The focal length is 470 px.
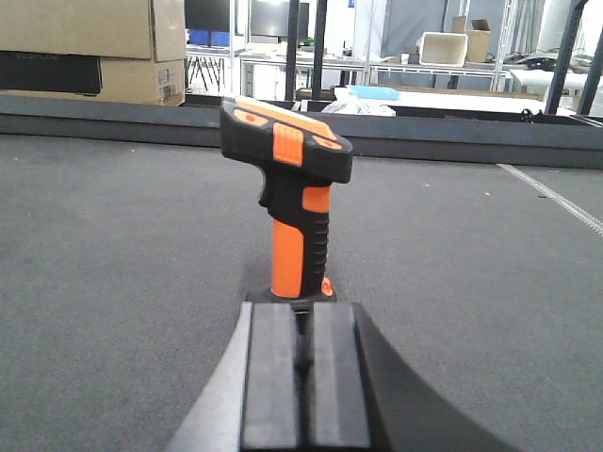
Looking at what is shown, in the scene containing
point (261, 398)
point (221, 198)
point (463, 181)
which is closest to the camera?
point (261, 398)

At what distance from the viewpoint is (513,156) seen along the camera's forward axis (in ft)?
3.133

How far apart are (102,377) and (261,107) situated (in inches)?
8.68

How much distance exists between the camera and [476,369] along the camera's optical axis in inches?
14.02

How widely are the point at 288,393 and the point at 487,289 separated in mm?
435

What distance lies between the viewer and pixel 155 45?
0.950 meters

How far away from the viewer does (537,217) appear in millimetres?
679

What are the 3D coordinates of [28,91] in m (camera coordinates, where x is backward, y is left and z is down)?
(-0.961, 0.561, -0.249)

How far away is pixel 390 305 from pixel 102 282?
0.904ft

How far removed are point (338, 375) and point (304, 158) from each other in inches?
9.47

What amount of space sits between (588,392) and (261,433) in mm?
350

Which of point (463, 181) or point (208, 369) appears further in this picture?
point (463, 181)

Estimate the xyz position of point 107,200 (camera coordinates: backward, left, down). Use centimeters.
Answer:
(-65.5, 27.3, -1.8)

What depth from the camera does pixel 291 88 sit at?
6.544ft

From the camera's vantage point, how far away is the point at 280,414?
80 mm

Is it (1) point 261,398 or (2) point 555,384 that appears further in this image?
(2) point 555,384

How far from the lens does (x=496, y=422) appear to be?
1.010 ft

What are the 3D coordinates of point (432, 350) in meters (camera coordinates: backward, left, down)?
(-0.374, -0.104, 0.111)

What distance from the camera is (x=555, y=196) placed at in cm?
77.6

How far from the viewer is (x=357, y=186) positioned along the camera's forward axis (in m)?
0.772

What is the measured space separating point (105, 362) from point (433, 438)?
0.328 meters

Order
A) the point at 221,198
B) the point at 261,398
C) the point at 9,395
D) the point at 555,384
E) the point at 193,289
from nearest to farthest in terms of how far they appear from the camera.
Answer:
the point at 261,398 < the point at 9,395 < the point at 555,384 < the point at 193,289 < the point at 221,198

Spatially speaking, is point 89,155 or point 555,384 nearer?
point 555,384
